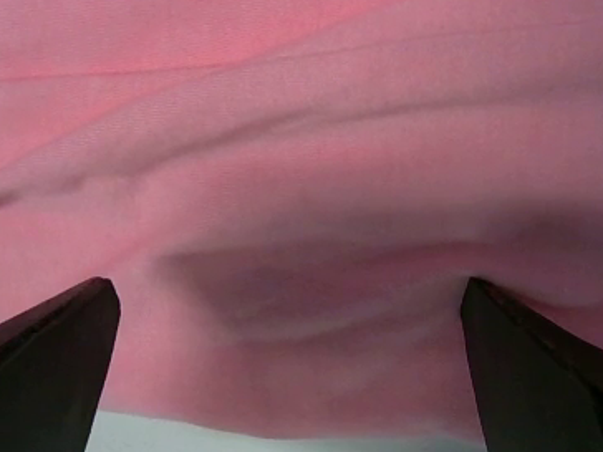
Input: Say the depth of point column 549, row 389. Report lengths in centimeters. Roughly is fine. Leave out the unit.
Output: 10
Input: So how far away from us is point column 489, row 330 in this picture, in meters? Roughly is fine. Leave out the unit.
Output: 0.13
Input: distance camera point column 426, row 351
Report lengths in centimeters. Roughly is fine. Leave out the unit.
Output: 15
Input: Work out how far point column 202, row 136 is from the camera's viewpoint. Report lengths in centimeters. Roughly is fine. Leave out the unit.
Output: 15
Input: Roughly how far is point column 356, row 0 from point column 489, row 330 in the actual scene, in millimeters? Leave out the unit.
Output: 72
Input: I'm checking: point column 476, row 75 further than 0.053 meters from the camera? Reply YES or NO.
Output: YES
